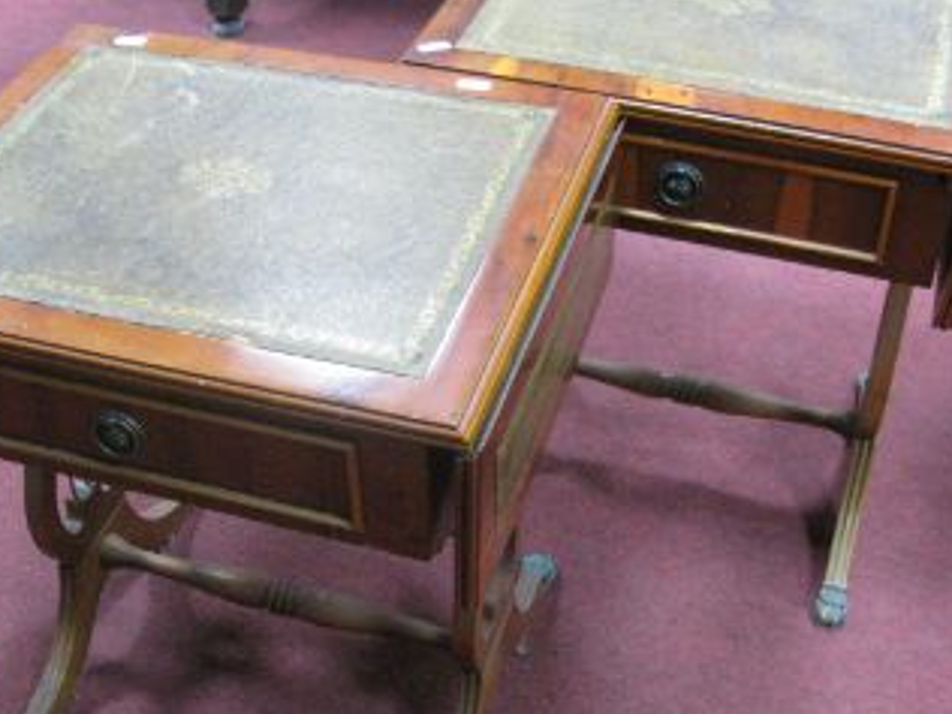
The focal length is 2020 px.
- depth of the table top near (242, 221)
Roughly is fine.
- 1.4 meters
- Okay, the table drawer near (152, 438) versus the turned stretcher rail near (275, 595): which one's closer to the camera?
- The table drawer
